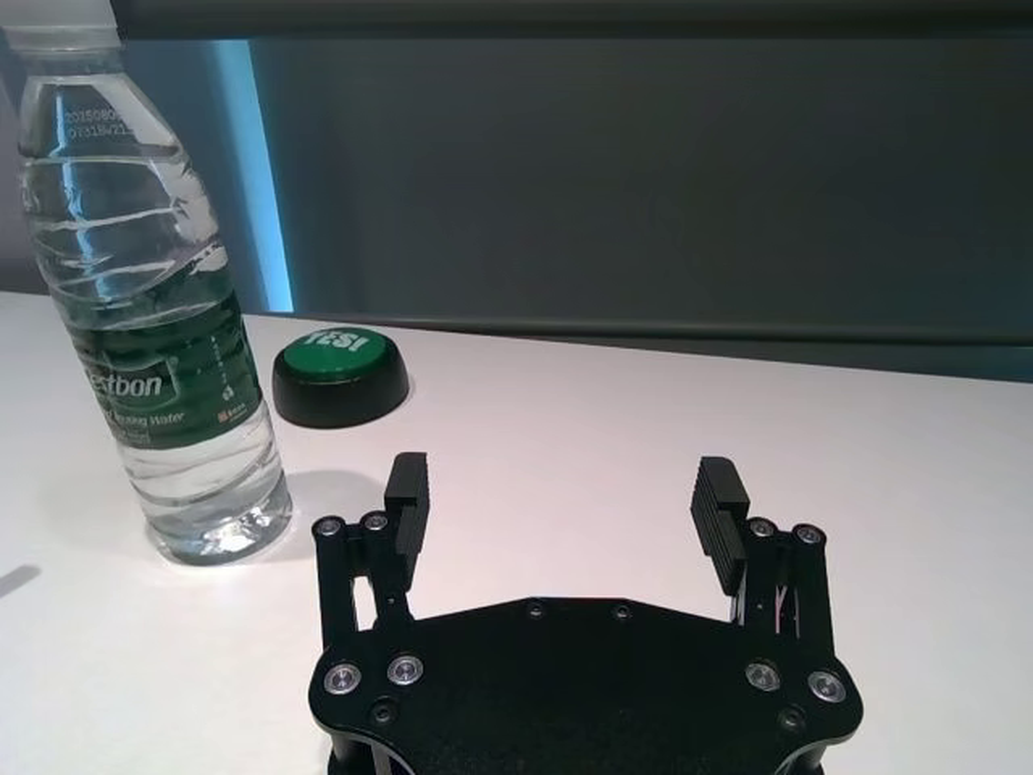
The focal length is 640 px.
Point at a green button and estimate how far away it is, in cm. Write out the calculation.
Location: (331, 354)
Edges: (284, 354), (383, 354)
Apparent size = 383 - 284 = 99 px
True size ≈ 6.1 cm
Depth = focal length × true size / apparent size = 640 × 6.1 / 99 = 39.4 cm
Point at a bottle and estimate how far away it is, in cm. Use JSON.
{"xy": [131, 254], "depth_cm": 21.9}
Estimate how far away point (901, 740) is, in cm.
21.9
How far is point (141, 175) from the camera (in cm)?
21.4
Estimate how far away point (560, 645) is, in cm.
10.7
